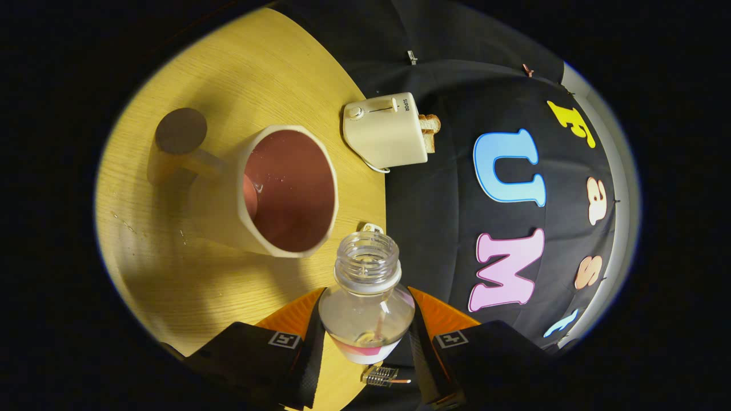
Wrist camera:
Question: How far is the cream toaster located at (x=387, y=130) from where the picture was taken in centimetres? Return JSON.
Answer: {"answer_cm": 31.4}

Question: How far is the spot at (x=424, y=309) from where the picture was taken in centimetres? Return JSON.
Answer: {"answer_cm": 9.9}

Question: How far is the spot at (x=412, y=212) from where the picture was taken in centimetres? Return JSON.
Answer: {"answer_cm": 60.4}

Question: How far is the spot at (x=335, y=145) from where the picture was taken in centimetres? Return JSON.
Answer: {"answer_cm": 34.9}

Question: How far is the spot at (x=406, y=301) from where the picture was taken in centimetres? Return JSON.
Answer: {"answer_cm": 10.3}

Question: How far is the spot at (x=395, y=204) from where the picture was taken in centimetres? Return JSON.
Answer: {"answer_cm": 62.6}

